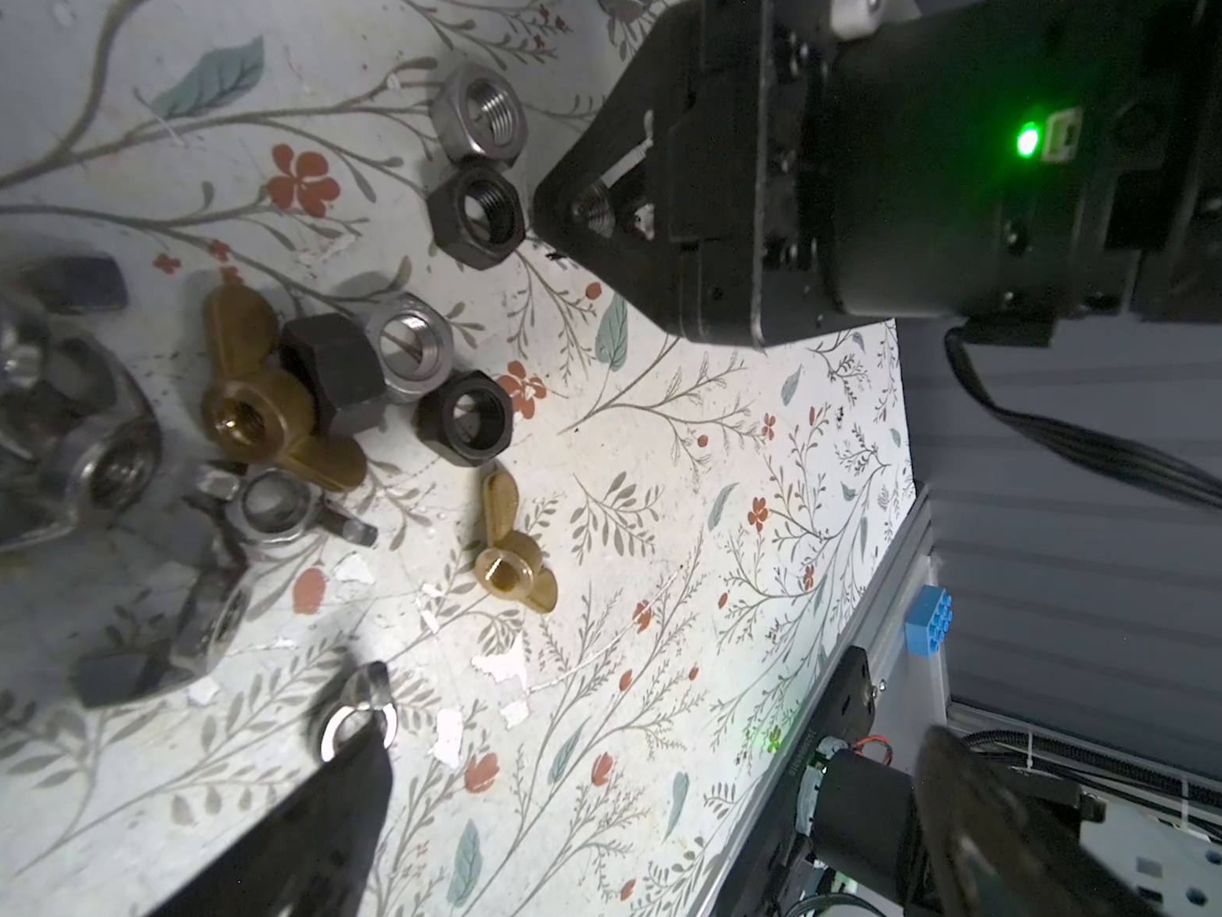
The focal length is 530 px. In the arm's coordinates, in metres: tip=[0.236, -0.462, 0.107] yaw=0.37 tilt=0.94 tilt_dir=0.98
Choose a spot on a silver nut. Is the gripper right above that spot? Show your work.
Silver nut: at (475, 106)
Spot straight below the gripper: (414, 649)
Gap right in the picture ≈ 0.010 m
Gap up in the picture ≈ 0.146 m
Picture right, in the arm's axes = (cos(yaw), sin(yaw)) = (cos(0.37), sin(0.37)) = (0.932, 0.362)
Picture up, in the arm's axes = (-sin(yaw), cos(yaw)) = (-0.362, 0.932)
Move = gap right × picture right + gap up × picture up = 0.010 × (0.932, 0.362) + 0.146 × (-0.362, 0.932) = (-0.044, 0.140) m
New position = tip + move = (0.236, -0.462) + (-0.044, 0.140) = (0.192, -0.322) m
Distance to move = √((-0.044)² + 0.140²) = 0.147 m
Lined up (within 0.02 m)? 0.147 ≥ 0.02, so no
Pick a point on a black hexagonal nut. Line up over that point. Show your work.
Black hexagonal nut: at (329, 355)
Spot straight below the gripper: (414, 649)
Gap right in the picture ≈ -0.031 m
Gap up in the picture ≈ 0.072 m
Picture right, in the arm's axes = (cos(yaw), sin(yaw)) = (cos(0.37), sin(0.37)) = (0.932, 0.362)
Picture up, in the arm's axes = (-sin(yaw), cos(yaw)) = (-0.362, 0.932)
Move = gap right × picture right + gap up × picture up = -0.031 × (0.932, 0.362) + 0.072 × (-0.362, 0.932) = (-0.055, 0.056) m
New position = tip + move = (0.236, -0.462) + (-0.055, 0.056) = (0.181, -0.406) m
Distance to move = √((-0.055)² + 0.056²) = 0.078 m
Lined up already (within 0.02 m)? 0.078 ≥ 0.02, so no
